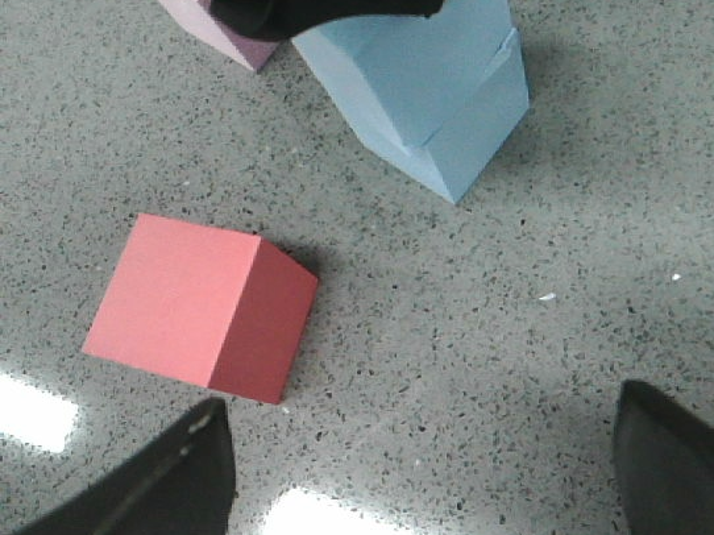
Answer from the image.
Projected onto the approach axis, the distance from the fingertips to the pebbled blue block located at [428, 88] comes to 13.8cm.
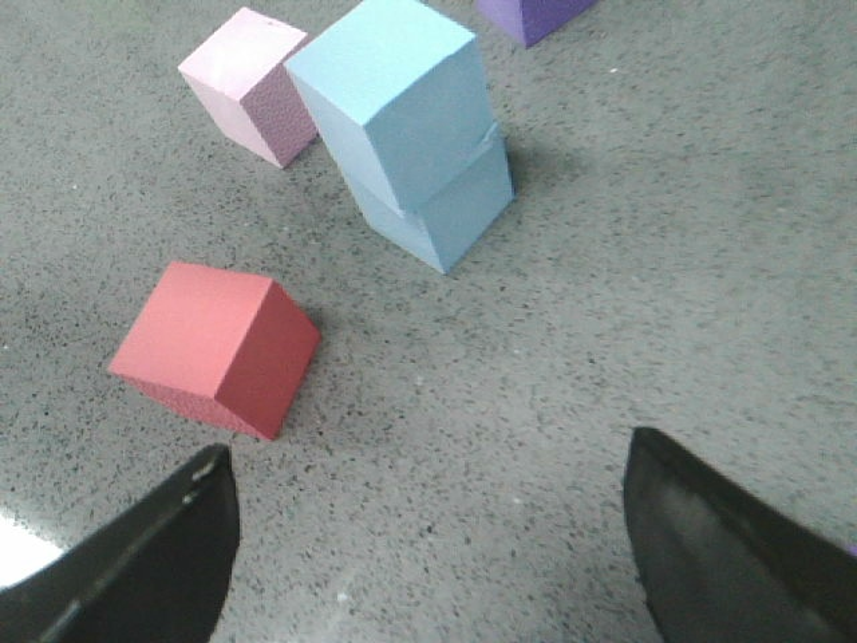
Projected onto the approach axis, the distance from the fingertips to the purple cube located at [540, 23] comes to 35.7cm.
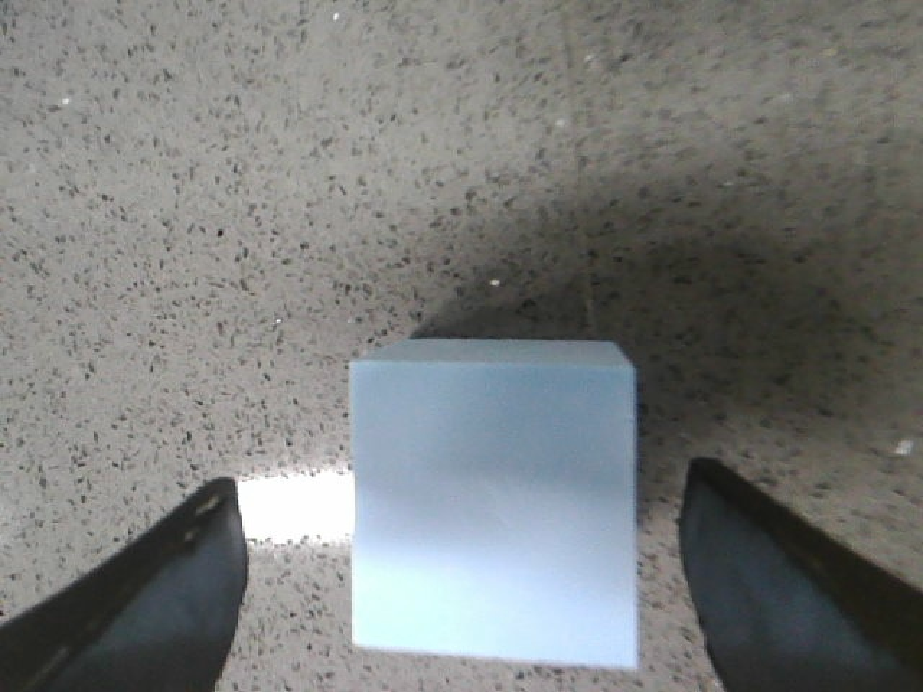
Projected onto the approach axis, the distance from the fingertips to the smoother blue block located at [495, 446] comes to 3.3cm.
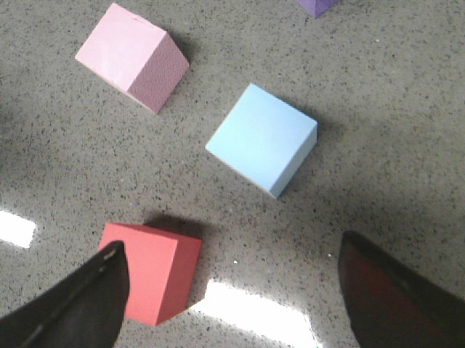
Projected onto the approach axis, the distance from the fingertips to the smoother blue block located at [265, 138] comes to 15.0cm.
